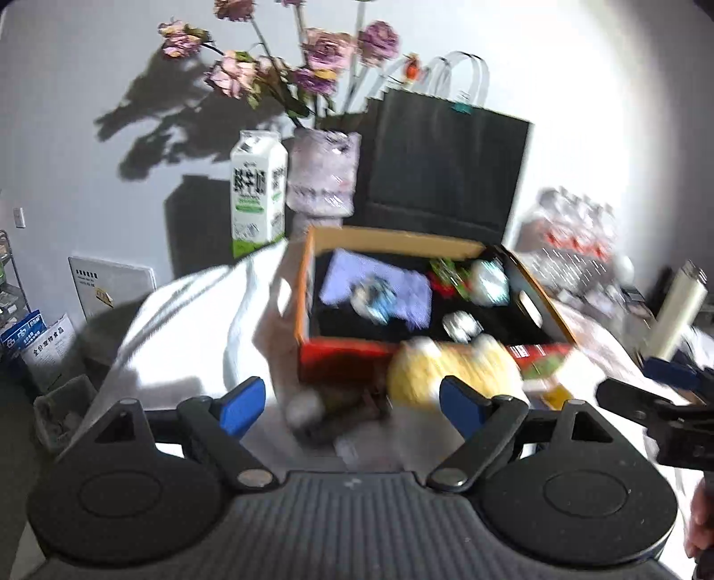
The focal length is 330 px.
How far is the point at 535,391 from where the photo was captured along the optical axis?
1.120ft

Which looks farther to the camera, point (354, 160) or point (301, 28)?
point (354, 160)

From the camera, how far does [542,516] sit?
0.132 feet

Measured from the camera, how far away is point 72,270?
2.866 feet

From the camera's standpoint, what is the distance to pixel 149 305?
15.42 inches

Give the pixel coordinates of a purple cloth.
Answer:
(344, 275)

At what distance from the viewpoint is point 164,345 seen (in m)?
0.307

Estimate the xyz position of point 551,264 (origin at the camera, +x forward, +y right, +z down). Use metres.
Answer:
(0.659, 0.448, -0.078)

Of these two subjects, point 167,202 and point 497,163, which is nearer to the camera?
point 497,163

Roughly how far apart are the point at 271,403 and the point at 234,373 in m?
0.054

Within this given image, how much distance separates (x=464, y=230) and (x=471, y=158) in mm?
127

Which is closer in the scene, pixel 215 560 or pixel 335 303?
pixel 215 560

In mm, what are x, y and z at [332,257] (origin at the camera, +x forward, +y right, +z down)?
(482, -31, -60)

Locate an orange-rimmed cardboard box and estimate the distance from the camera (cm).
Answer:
(305, 286), 36.2 cm

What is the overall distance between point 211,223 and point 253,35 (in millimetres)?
448

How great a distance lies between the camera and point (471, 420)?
11.2cm

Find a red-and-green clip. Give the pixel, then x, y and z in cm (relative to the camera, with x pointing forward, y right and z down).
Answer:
(449,277), at (46.3, 13.6, -3.1)

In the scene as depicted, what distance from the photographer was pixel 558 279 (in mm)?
674

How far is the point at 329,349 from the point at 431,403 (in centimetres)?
11.4

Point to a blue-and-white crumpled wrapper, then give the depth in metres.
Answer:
(375, 300), 0.415 metres

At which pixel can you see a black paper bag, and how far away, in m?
[446,170], 0.512 m

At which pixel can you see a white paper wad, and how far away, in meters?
[462,324], 0.405 meters

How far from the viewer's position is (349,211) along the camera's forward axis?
57.2cm
